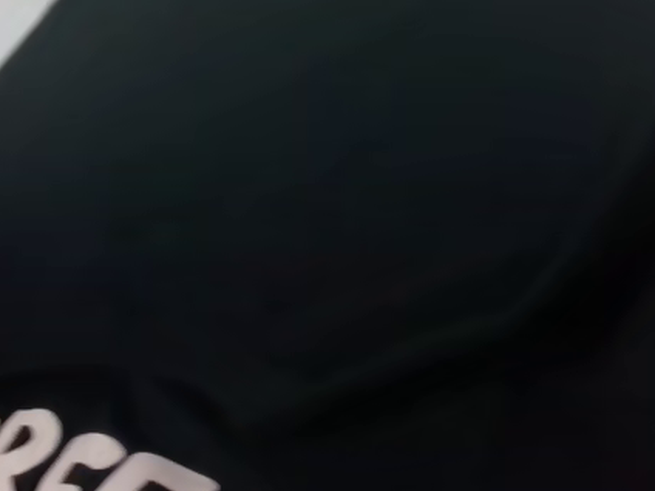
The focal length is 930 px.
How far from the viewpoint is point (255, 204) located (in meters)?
0.416

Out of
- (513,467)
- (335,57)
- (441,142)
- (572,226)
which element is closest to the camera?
(513,467)

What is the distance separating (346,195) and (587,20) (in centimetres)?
12.9

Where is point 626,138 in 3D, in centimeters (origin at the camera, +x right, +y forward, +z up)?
(11.1, 35.0, 4.0)

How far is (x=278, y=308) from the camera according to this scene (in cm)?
36.6

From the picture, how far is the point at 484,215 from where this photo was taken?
0.356m

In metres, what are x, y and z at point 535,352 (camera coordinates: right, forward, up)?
(0.067, 0.302, -0.034)

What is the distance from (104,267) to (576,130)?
0.211 meters

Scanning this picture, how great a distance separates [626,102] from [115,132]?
0.875 ft

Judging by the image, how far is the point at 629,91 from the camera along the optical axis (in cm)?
36.7

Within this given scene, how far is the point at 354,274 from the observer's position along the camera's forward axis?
0.362 metres

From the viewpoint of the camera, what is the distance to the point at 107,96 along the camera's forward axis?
0.530 metres

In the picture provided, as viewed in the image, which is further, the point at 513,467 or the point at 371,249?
the point at 371,249

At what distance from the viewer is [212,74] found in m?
0.502

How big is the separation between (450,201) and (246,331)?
95 millimetres

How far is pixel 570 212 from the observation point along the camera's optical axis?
33.7cm

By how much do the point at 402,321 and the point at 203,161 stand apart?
161 millimetres

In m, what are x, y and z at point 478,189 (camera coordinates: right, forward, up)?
(0.059, 0.367, 0.022)

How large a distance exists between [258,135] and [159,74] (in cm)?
10.4

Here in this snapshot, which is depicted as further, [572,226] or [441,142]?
[441,142]

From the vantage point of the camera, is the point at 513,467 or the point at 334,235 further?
the point at 334,235

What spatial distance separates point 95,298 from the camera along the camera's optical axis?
406 millimetres

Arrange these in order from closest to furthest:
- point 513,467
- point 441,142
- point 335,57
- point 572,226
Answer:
point 513,467, point 572,226, point 441,142, point 335,57
